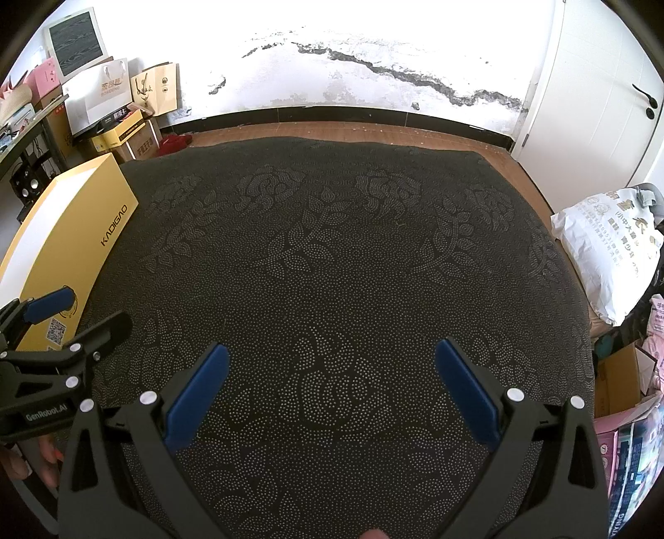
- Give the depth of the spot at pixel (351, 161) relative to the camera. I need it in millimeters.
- 358 millimeters.
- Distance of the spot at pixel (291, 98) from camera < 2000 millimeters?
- Yes.
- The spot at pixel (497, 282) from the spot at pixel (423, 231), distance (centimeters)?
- 10.6 centimeters.
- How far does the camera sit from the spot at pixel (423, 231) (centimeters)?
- 28.2 centimeters.
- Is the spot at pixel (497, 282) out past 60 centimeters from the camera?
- No.
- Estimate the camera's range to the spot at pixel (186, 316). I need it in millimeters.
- 218 millimeters.
